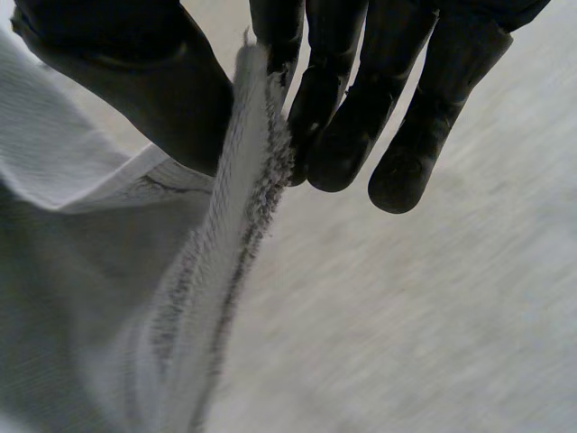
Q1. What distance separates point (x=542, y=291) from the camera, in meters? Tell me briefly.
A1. Measured from the camera, point (x=542, y=291) is 0.503 m away.

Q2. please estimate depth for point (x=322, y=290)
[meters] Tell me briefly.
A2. The distance from the camera to point (x=322, y=290) is 0.576 m.

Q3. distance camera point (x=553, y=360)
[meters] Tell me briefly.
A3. In this image, the depth of point (x=553, y=360) is roughly 0.483 m.

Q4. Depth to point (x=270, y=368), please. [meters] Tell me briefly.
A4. Along the camera's viewing axis, point (x=270, y=368) is 0.568 m out.

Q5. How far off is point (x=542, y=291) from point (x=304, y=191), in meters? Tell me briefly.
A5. The distance of point (x=304, y=191) from point (x=542, y=291) is about 0.385 m.

